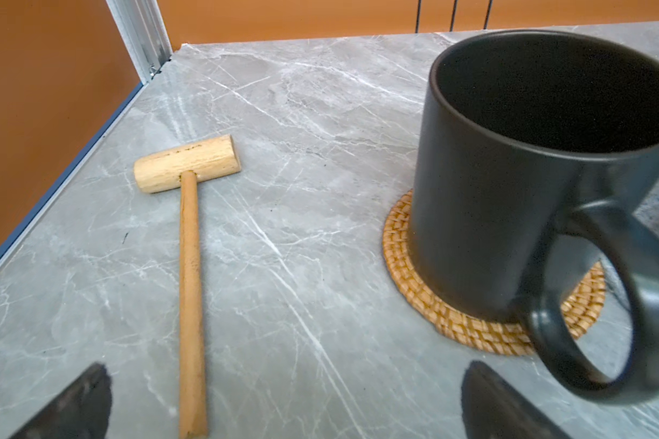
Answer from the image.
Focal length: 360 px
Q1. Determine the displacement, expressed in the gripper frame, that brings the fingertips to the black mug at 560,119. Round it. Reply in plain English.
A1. Estimate: 0.13 m right, 0.03 m up and 0.10 m forward.

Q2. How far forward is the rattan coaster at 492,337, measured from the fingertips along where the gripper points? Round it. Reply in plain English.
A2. Estimated 0.06 m.

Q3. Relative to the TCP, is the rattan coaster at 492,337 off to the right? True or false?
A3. True

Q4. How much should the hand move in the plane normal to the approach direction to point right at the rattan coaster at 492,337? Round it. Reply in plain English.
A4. The sideways and vertical offset from the gripper's axis to the rattan coaster at 492,337 is 0.10 m right and 0.05 m down.

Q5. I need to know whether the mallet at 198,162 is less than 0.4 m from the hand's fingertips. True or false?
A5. True

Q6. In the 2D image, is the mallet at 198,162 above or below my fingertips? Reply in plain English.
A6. The mallet at 198,162 appears above the fingertips in the 2D image.

